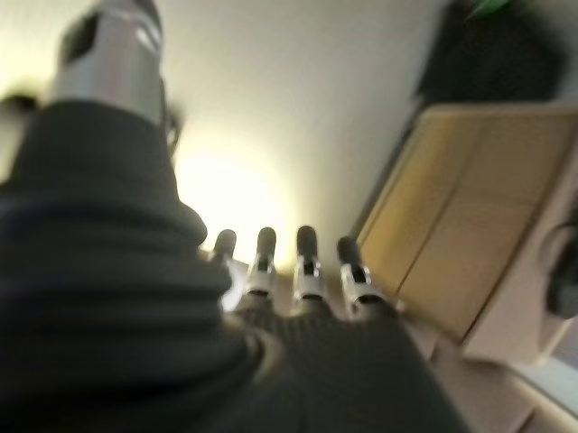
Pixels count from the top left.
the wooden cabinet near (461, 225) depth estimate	0.53 meters
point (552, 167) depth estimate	0.45 meters
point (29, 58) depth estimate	0.42 meters
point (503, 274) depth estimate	0.46 meters
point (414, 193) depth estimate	0.62 meters
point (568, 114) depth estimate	0.45 meters
